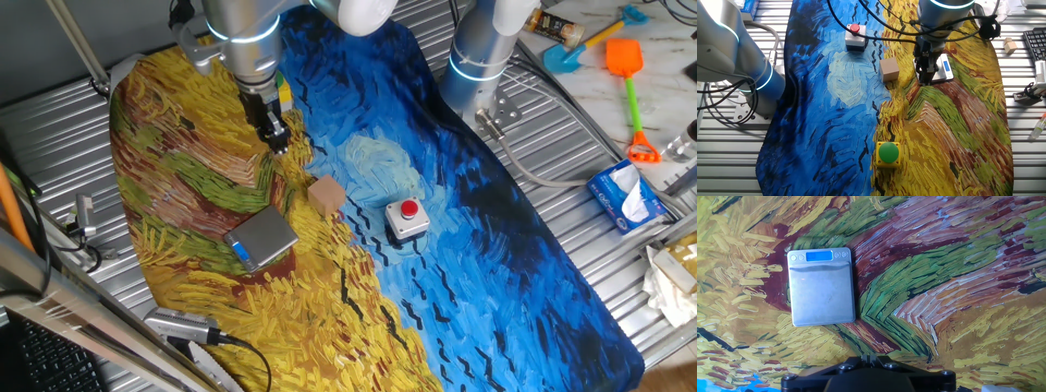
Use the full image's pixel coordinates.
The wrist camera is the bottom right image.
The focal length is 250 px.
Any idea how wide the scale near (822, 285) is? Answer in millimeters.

101 millimeters

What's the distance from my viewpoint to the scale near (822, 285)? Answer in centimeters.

39.4 centimeters

